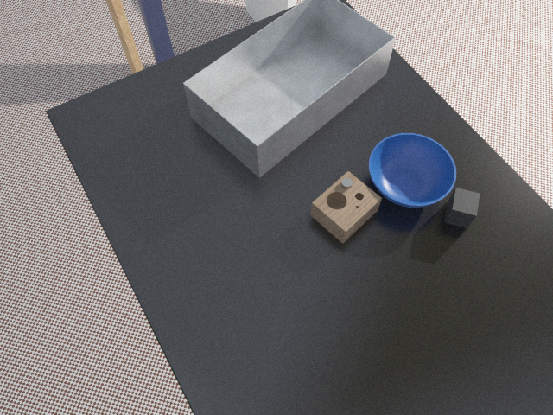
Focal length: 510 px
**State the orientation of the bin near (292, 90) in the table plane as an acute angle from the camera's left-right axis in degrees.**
roughly 44°

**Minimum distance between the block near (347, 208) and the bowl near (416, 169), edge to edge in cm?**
roughly 0.7 cm

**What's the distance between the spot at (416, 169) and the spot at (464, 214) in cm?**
roughly 12.9 cm

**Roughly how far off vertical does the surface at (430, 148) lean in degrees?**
roughly 23°

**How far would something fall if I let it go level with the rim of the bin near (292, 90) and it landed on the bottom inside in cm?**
roughly 9.4 cm

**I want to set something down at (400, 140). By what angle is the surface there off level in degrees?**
roughly 68°

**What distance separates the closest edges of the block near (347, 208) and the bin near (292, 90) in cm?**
roughly 11.6 cm

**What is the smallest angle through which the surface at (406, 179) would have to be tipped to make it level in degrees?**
roughly 0°

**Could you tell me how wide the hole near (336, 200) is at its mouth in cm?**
roughly 3.3 cm

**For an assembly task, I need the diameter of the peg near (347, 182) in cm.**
roughly 1.8 cm

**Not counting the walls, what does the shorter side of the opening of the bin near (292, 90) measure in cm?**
roughly 18.8 cm

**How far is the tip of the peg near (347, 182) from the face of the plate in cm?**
roughly 0.7 cm

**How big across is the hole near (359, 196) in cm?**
roughly 1.4 cm

